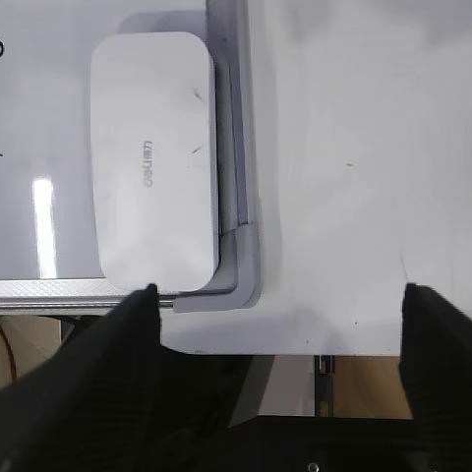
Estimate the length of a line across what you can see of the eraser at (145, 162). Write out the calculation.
Real size: about 6.4 cm
Edges: (90, 164), (215, 161)
Apparent size = sqrt((215 - 90)^2 + (164 - 161)^2) = 125 px
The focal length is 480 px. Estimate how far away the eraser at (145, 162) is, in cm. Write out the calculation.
Distance = focal length * real size / apparent size = 480 * 6.4 / 125 = 24.6 cm
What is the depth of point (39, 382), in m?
0.077
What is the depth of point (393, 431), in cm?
30.3
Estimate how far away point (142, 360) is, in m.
0.106
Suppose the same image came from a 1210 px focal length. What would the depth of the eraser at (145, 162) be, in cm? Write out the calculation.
Distance = focal length * real size / apparent size = 1210 * 6.4 / 125 = 62.0 cm
